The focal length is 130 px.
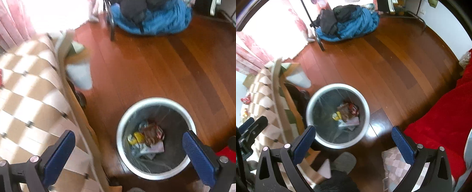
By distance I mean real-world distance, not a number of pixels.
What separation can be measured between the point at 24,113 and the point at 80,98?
45.1cm

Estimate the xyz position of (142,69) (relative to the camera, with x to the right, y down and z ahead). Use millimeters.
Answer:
(147, -155, 765)

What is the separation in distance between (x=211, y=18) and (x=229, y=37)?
0.290m

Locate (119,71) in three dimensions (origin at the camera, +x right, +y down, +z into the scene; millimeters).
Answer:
(6, -145, 762)

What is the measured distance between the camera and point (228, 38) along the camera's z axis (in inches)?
36.76

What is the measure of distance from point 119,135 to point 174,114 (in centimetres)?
20.4

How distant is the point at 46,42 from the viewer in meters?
0.293

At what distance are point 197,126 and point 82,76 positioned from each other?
26.08 inches

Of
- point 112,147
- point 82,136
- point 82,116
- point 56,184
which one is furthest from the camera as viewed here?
point 112,147

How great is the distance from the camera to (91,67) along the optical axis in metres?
0.771

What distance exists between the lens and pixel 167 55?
0.810m

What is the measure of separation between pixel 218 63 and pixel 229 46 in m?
0.386

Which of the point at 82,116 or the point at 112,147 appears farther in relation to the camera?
the point at 112,147

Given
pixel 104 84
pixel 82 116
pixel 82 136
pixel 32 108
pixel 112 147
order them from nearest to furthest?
pixel 32 108 → pixel 82 136 → pixel 82 116 → pixel 112 147 → pixel 104 84

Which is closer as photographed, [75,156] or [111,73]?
[75,156]

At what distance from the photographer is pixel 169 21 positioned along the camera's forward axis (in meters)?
0.716

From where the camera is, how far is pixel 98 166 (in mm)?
255

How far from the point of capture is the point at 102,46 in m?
0.832

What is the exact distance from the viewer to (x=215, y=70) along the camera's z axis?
0.775 m

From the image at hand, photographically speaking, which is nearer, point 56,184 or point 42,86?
point 56,184

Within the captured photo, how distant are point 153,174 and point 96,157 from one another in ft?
0.597

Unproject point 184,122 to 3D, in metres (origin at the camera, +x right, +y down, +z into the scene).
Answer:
(0.222, 0.092, 0.397)

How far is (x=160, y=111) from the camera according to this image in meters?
0.446
